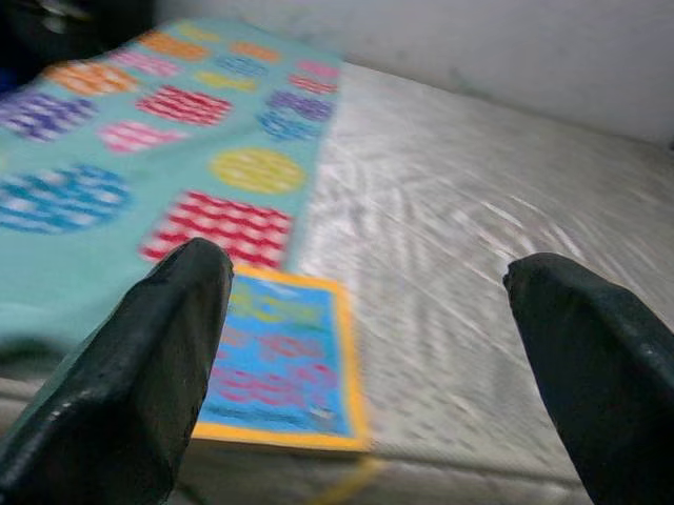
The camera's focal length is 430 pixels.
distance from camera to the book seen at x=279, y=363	35 cm
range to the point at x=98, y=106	67 cm
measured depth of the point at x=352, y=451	31 cm
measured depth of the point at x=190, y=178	57 cm
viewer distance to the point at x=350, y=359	38 cm
